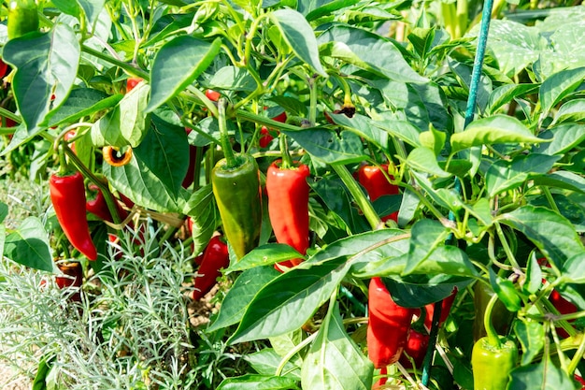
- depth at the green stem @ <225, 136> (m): 0.812
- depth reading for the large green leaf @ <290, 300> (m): 0.783
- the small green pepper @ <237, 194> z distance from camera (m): 0.843
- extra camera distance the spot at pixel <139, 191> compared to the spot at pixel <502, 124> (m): 0.252
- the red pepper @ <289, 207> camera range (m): 0.865
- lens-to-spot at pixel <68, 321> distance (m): 1.013
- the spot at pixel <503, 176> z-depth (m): 0.735
